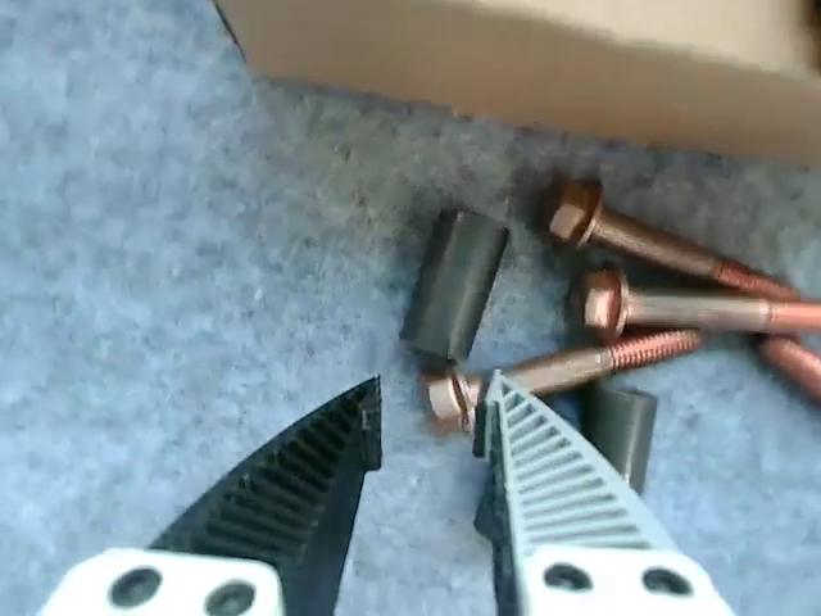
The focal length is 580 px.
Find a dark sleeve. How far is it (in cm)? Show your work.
Location: (456, 286)
Edge pixels: (419, 277), (486, 300)
Size in the image = √((486 − 419)² + (300 − 277)²) = 71 px
Physical size ≈ 1.6 cm
Distance from the camera = focal length × physical size / size in the image = 580 × 1.6 / 71 = 13.1 cm
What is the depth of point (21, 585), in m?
0.131
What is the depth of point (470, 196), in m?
0.136
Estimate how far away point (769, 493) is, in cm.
15.7
